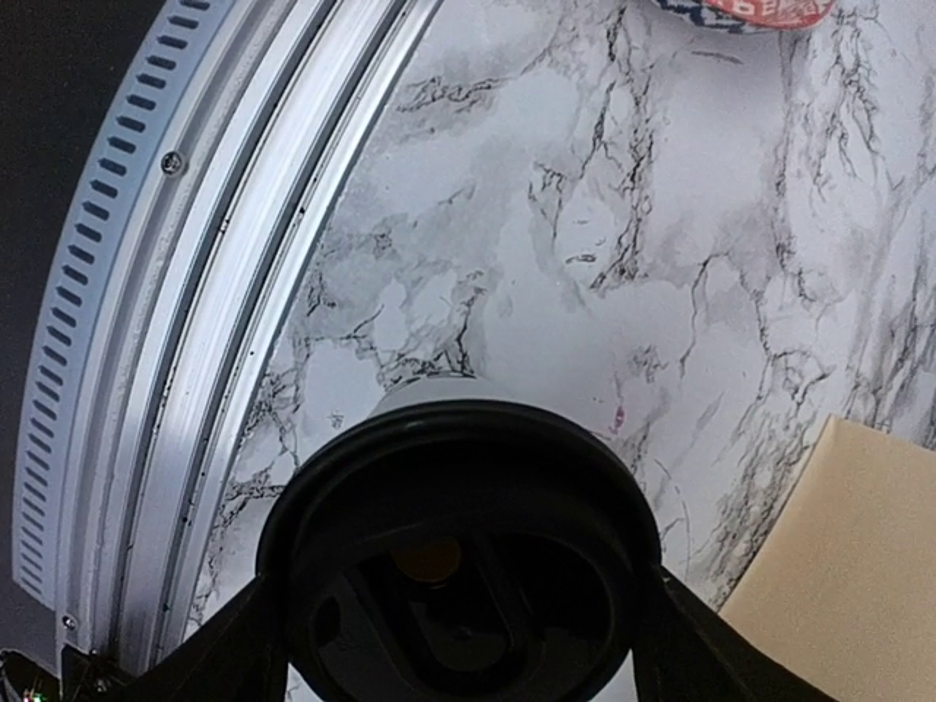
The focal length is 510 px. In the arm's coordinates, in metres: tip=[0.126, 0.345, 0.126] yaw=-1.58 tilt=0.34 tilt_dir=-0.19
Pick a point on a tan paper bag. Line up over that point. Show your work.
Tan paper bag: at (834, 598)
Spot straight below the gripper: (461, 603)
Gap right in the image ~ 0.171 m
Gap up in the image ~ -0.071 m
Image right, in the arm's axes = (cos(yaw), sin(yaw)) = (cos(-1.58), sin(-1.58)) = (-0.009, -1.000)
Image up, in the arm's axes = (-sin(yaw), cos(yaw)) = (1.000, -0.009)
Move = gap right * image right + gap up * image up = 0.171 * (-0.009, -1.000) + (-0.071) * (1.000, -0.009) = (-0.073, -0.170) m
New position = tip + move = (0.126, 0.345) + (-0.073, -0.170) = (0.053, 0.175) m
Distance to move = sqrt((-0.073)**2 + (-0.170)**2) = 0.185 m
Lined up already (within 0.02 m)? 0.185 >= 0.02, so no
